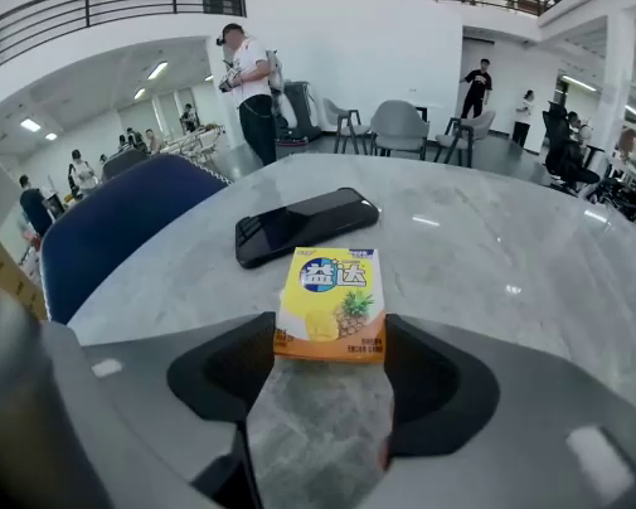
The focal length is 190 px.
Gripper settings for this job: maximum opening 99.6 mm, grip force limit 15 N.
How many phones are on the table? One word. One
Does the gap between the lens and the black phone seen at (x=307, y=224) exceed 0.4 m? No
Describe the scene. A gripper reaches over a grey marbled table toward a small yellow and orange box with a pineapple on it, with a black phone just behind. Beyond the table is a bright white-walled room with chairs and several people standing around.
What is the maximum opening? 99.6 mm
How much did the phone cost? I can't tell the phone's price from a photo.
Which is farther from the spot the photo was taken from, the spot at (x=246, y=170) or the spot at (x=459, y=250)? Reply in plain English. That's the spot at (x=246, y=170).
